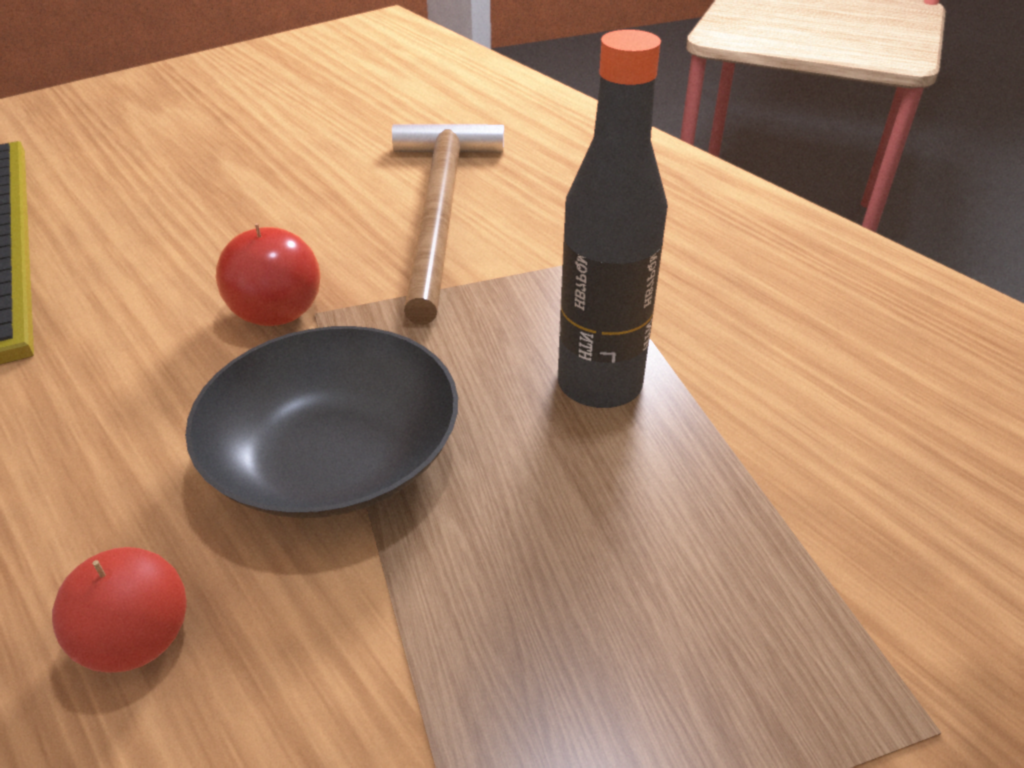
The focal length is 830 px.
> How far does the hammer at (x=438, y=202) lie from the point of view of this shot?
roughly 71.1 cm
> Given the bowl at (x=322, y=421) and the spot at pixel (x=330, y=593), return the one closer to the camera.
the spot at pixel (x=330, y=593)
> I'd like the distance from the camera to the bottle at (x=613, y=234).
roughly 46.7 cm
> What distance separates the spot at pixel (x=658, y=107) from the camera?
roughly 240.9 cm
> closer to camera: the spot at pixel (x=501, y=519) or the spot at pixel (x=699, y=275)?
the spot at pixel (x=501, y=519)
> Checking: how far is the spot at pixel (x=575, y=154) from my camera right now?
roughly 83.6 cm
> Estimate how far from the lens the spot at pixel (x=254, y=465) is.
roughly 50.9 cm
